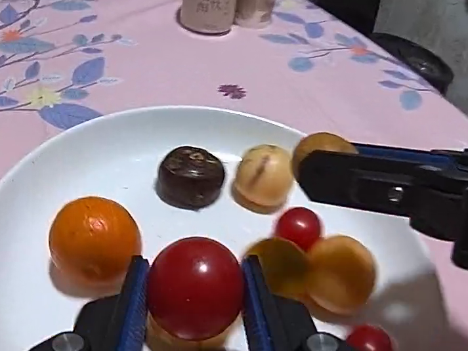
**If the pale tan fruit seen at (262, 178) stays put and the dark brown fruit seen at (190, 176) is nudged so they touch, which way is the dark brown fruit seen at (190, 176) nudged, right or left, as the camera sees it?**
right

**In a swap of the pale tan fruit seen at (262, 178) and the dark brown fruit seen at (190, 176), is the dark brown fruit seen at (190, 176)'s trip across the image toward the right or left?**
right

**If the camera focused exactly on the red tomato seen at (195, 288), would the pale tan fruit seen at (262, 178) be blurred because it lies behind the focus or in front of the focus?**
behind the focus

